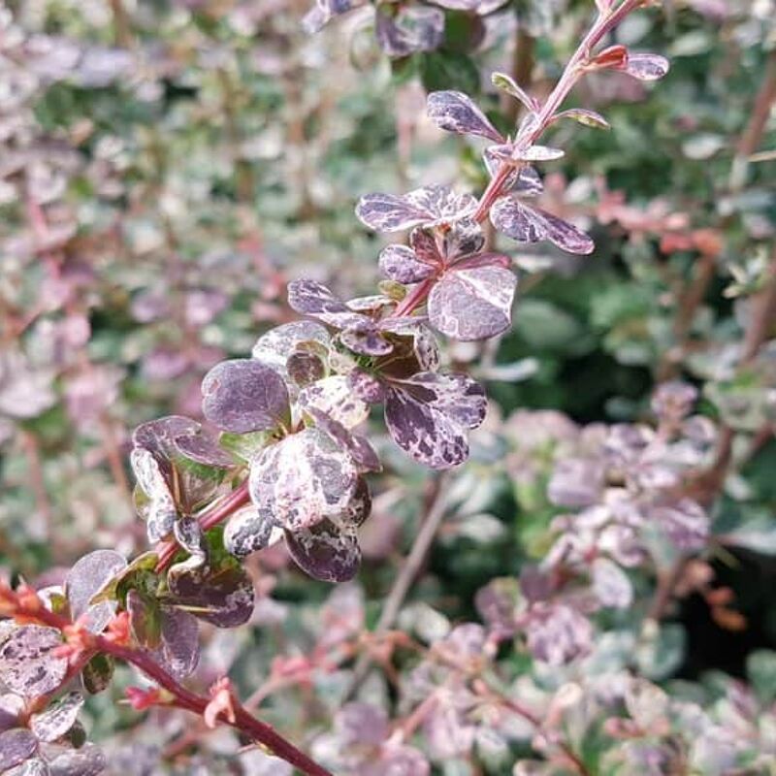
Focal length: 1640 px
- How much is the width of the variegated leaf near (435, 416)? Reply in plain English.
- That'd be about 17 millimetres.
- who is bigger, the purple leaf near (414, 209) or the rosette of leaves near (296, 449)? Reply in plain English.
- The rosette of leaves wins.
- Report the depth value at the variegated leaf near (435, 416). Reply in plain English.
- It's about 284 millimetres away.
